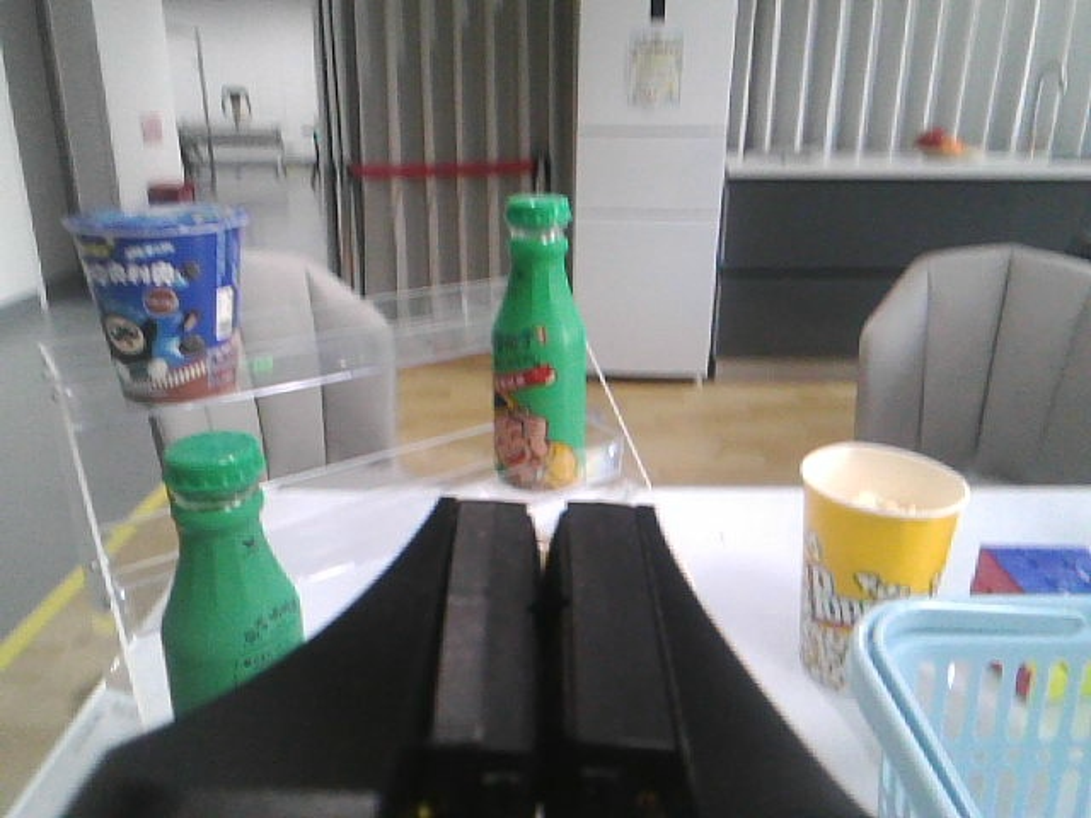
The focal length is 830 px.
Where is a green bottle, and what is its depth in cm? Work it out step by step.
Pixel: (539, 336)
Endpoints: (539, 195), (539, 488)
Size in the image = 488 - 195 = 293 px
Actual size ≈ 19.8 cm
Distance = focal length * actual size / size in the image = 830 * 19.8 / 293 = 56.1 cm
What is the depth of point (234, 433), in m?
0.394
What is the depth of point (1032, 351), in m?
1.642
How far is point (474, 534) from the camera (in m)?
0.106
